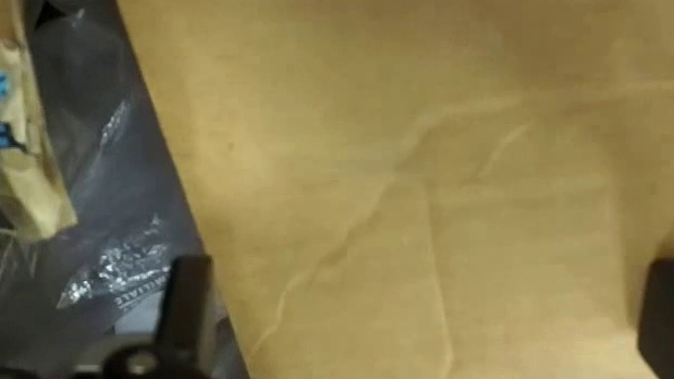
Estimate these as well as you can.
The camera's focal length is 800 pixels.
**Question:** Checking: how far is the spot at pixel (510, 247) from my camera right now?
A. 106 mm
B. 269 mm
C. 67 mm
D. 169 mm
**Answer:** D

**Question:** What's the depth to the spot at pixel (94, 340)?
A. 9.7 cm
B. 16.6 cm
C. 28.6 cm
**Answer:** C

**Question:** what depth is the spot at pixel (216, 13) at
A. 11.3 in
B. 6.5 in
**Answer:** B

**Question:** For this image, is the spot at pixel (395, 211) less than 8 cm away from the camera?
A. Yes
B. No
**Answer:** B

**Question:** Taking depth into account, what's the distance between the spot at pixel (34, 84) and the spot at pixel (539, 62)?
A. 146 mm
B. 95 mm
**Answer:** B

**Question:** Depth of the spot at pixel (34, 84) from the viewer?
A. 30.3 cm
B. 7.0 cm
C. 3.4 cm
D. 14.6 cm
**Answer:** D

